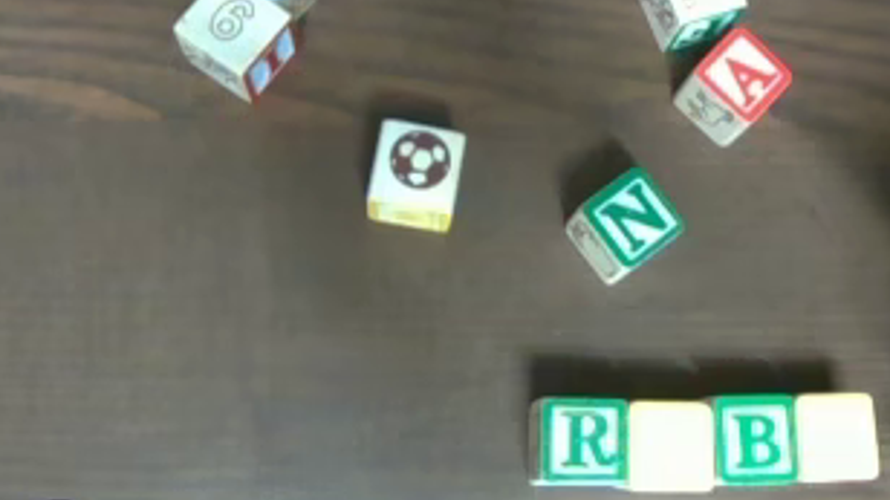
**If I flick the pale block seen at (668, 426) sideways toward whichever left-or-right border of the image is farthest, does it go right or left?
Options: right | left**
left

**Should a rope on the pale block seen at (668, 426) be pulled leftwards to centre it in the frame?
Options: no | yes**
yes

